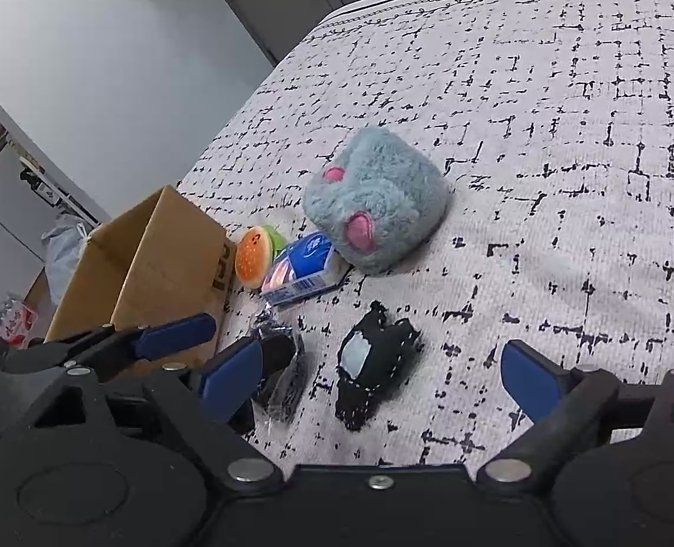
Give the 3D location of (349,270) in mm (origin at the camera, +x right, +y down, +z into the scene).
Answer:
(8, -2, 300)

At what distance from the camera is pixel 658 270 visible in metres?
0.170

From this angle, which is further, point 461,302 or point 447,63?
point 447,63

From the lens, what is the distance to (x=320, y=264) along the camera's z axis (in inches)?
11.40

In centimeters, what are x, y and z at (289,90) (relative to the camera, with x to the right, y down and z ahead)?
(-7.0, -25.4, 57.6)

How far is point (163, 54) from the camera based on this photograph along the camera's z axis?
136.6 centimetres

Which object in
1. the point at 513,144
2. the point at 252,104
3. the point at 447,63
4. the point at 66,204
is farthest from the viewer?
the point at 66,204

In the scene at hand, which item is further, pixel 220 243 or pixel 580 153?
pixel 220 243

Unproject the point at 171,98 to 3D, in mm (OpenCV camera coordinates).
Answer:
(-618, -622, 1436)

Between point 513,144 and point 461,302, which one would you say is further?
point 513,144

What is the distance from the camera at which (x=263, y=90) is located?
2.010 feet

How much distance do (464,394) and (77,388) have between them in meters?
0.171

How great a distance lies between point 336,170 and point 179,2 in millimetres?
1533

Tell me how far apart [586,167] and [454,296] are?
11.2 cm

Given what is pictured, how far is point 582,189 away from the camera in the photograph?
0.714ft

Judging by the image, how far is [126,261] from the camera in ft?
1.477

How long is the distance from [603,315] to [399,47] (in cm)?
43.9

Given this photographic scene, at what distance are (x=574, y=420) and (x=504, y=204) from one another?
0.191m

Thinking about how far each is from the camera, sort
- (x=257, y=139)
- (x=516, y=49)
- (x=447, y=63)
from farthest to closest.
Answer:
1. (x=257, y=139)
2. (x=447, y=63)
3. (x=516, y=49)

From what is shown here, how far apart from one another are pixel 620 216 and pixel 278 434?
244mm

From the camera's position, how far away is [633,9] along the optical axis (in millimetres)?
294

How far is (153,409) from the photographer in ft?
0.263

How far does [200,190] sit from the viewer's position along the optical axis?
541 millimetres
